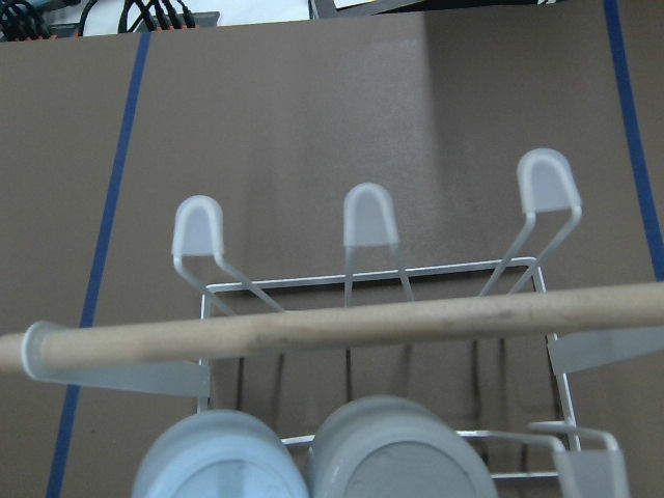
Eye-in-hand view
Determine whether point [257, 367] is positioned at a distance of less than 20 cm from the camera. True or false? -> false
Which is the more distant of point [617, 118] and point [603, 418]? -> point [617, 118]
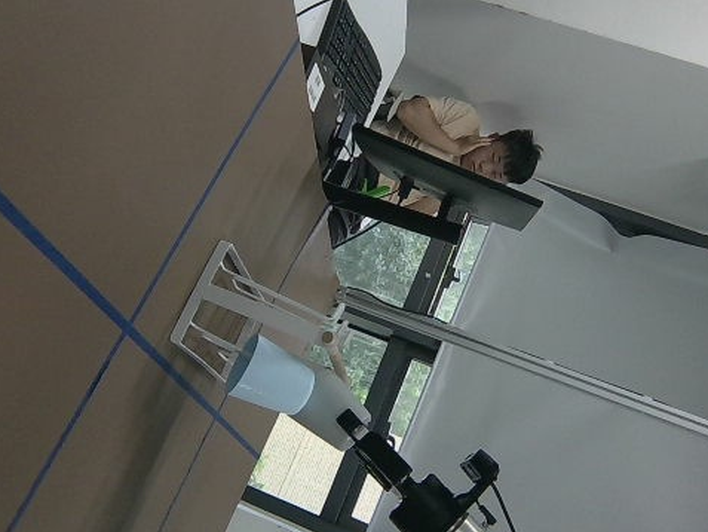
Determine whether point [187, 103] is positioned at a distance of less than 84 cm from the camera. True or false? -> true
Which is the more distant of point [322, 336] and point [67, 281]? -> point [322, 336]
